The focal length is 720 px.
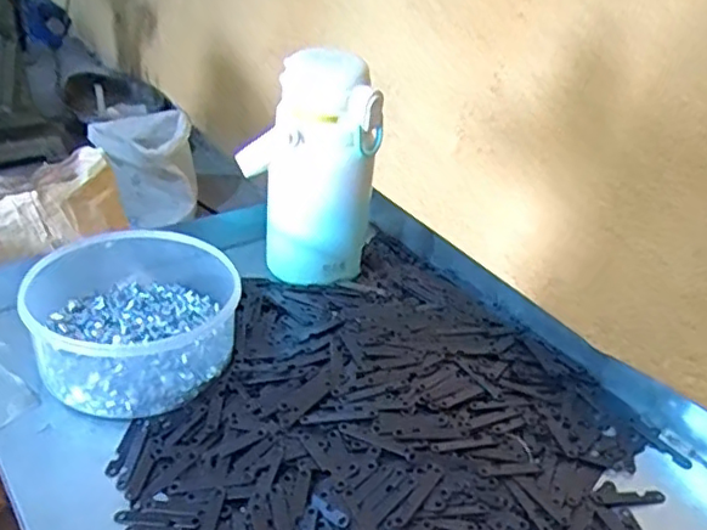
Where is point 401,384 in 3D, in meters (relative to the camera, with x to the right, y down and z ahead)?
(0.034, 0.086, 0.516)

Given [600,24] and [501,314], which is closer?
[501,314]

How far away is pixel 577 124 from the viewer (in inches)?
56.16

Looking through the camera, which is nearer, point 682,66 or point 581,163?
point 682,66

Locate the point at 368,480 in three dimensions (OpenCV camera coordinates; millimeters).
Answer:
(9, 133, 444)

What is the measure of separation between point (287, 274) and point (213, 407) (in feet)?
0.595

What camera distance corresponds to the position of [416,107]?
184.0cm

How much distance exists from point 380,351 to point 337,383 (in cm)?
5.1

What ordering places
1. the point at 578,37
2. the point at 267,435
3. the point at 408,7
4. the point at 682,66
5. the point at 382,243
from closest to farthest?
1. the point at 267,435
2. the point at 382,243
3. the point at 682,66
4. the point at 578,37
5. the point at 408,7

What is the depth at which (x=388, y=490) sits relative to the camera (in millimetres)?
438

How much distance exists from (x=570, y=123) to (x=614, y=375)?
985 mm

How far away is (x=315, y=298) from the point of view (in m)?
0.620

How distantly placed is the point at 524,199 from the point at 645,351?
1.347 ft

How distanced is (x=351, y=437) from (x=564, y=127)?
113.8 centimetres

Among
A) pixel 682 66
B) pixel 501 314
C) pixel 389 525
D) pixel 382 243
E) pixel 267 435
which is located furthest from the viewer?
pixel 682 66

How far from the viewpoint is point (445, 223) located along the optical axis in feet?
6.065

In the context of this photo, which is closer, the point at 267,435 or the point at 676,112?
the point at 267,435

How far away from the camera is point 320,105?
0.572m

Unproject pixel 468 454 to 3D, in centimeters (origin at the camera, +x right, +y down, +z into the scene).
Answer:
(7.5, 12.3, 47.1)

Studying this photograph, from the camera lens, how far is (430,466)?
1.491ft

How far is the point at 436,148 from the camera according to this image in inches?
71.31

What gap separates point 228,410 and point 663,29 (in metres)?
1.060

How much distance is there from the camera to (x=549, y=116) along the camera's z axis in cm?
146.8
